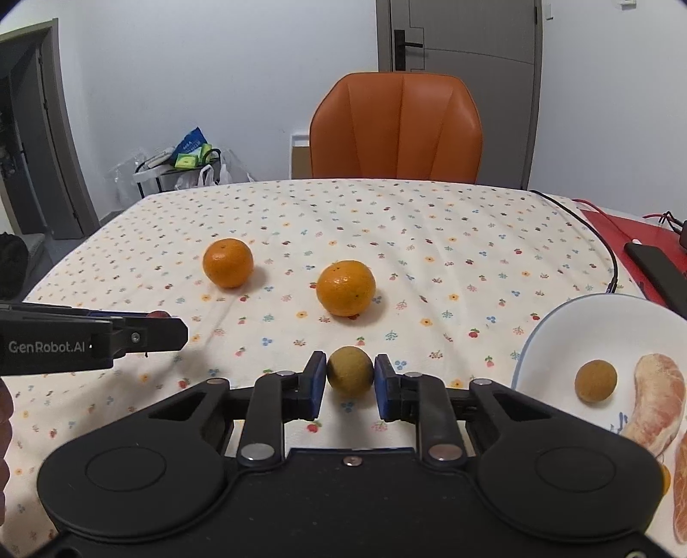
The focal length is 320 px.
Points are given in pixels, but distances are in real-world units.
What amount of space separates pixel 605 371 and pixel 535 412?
0.115m

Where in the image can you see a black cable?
(615, 268)

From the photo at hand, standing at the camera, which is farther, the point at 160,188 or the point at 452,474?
the point at 160,188

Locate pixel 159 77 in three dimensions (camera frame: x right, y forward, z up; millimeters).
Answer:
(-1293, 1509, 1374)

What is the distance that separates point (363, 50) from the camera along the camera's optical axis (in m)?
1.378

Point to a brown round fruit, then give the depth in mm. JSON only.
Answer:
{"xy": [596, 381], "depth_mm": 135}

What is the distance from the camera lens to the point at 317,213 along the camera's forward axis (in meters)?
0.352

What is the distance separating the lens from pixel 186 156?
1.677m

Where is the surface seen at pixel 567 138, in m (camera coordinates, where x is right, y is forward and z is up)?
(0.977, 1.107, 0.659)

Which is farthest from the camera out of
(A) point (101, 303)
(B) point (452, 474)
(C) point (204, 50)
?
(C) point (204, 50)

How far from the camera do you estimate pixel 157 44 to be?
1358mm

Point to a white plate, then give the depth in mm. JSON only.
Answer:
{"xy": [558, 331], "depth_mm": 157}

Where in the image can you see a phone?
[661, 275]

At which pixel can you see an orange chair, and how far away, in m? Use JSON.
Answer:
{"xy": [397, 129], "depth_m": 0.846}

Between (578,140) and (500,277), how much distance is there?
1282 mm

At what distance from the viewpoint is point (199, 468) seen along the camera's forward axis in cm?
4.7

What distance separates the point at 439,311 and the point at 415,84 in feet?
2.697

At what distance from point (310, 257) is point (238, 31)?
6.168 feet

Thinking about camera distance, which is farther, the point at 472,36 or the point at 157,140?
the point at 157,140

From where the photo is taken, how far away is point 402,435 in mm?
152

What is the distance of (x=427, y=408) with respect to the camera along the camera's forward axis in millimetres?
76

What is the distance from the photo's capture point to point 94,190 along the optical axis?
6.732ft

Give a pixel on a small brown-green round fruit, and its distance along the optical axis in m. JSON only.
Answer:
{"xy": [350, 370], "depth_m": 0.135}
